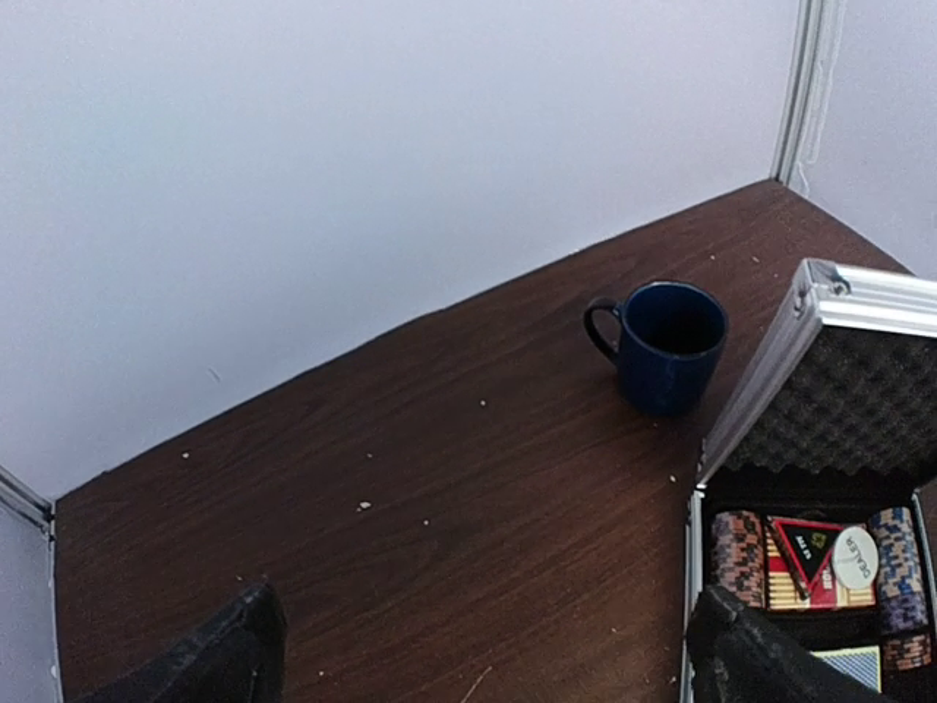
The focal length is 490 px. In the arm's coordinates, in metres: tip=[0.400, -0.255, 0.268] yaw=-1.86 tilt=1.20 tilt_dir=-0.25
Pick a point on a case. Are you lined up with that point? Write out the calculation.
Case: pixel (824, 428)
Spot straight below the gripper: below the image
Error right in the image ≈ 0.199 m
Error up in the image ≈ 0.124 m
Image right, in the arm's axes = (cos(yaw), sin(yaw)) = (cos(-1.86), sin(-1.86)) = (-0.285, -0.958)
Image up, in the arm's axes = (-sin(yaw), cos(yaw)) = (0.958, -0.285)
Move = error right × image right + error up × image up = 0.199 × (-0.285, -0.958) + 0.124 × (0.958, -0.285) = (0.062, -0.226) m
New position = tip + move = (0.400, -0.255) + (0.062, -0.226) = (0.462, -0.481) m
Distance to move = √(0.062² + (-0.226)²) = 0.234 m
Lined up (within 0.02 m)? 0.234 ≥ 0.02, so no
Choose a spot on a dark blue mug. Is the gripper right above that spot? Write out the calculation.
Dark blue mug: pixel (675, 325)
Spot straight below the gripper: below the image
Error right in the image ≈ 0.149 m
Error up in the image ≈ 0.288 m
Image right, in the arm's axes = (cos(yaw), sin(yaw)) = (cos(-1.86), sin(-1.86)) = (-0.285, -0.958)
Image up, in the arm's axes = (-sin(yaw), cos(yaw)) = (0.958, -0.285)
Move = error right × image right + error up × image up = 0.149 × (-0.285, -0.958) + 0.288 × (0.958, -0.285) = (0.233, -0.225) m
New position = tip + move = (0.400, -0.255) + (0.233, -0.225) = (0.633, -0.480) m
Distance to move = √(0.233² + (-0.225)²) = 0.324 m
Lined up (within 0.02 m)? 0.324 ≥ 0.02, so no
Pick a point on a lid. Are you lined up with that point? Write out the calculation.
Lid: pixel (835, 394)
Spot straight below the gripper: below the image
Error right in the image ≈ 0.186 m
Error up in the image ≈ 0.120 m
Image right, in the arm's axes = (cos(yaw), sin(yaw)) = (cos(-1.86), sin(-1.86)) = (-0.285, -0.958)
Image up, in the arm's axes = (-sin(yaw), cos(yaw)) = (0.958, -0.285)
Move = error right × image right + error up × image up = 0.186 × (-0.285, -0.958) + 0.120 × (0.958, -0.285) = (0.062, -0.212) m
New position = tip + move = (0.400, -0.255) + (0.062, -0.212) = (0.462, -0.467) m
Distance to move = √(0.062² + (-0.212)²) = 0.221 m
Lined up (within 0.02 m)? 0.221 ≥ 0.02, so no
